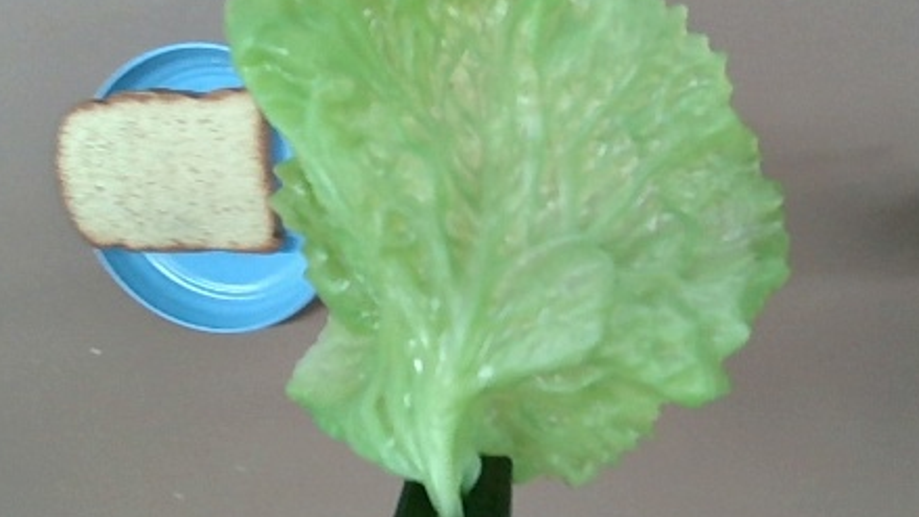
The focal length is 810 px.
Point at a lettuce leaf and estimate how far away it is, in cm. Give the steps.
Position in the image: (528, 197)
Opposite edges: (290, 227), (756, 146)
Apparent span = √((756 − 290)² + (227 − 146)²) = 473 px
Actual span ≈ 8.2 cm
Distance = focal length × actual span ÷ apparent span = 810 × 8.2 ÷ 473 = 14.0 cm
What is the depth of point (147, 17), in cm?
55.3
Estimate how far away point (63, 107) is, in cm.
57.6
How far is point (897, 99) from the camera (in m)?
0.489
